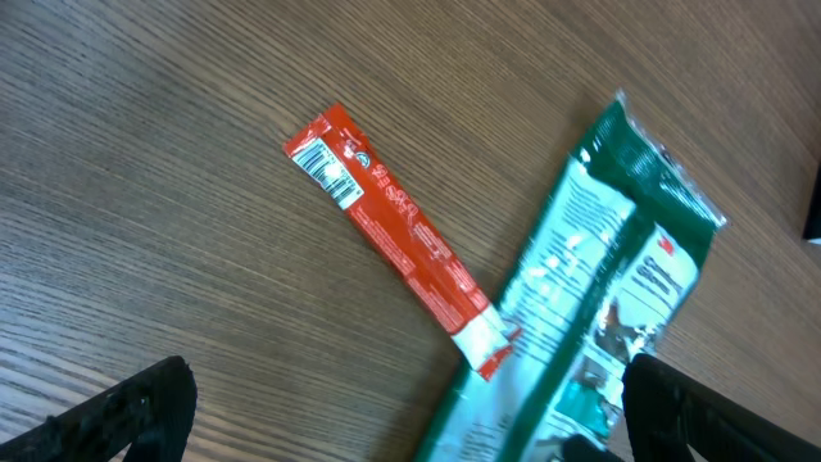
Query: Measured only along the gripper's pointing direction, how far away from the fingertips is the thin pale green packet (millimeters)?
Result: That'd be 148 millimetres.
Query: If you want to line up with the thin pale green packet, is it a left or a right move?
Result: Right, as far as I can tell.
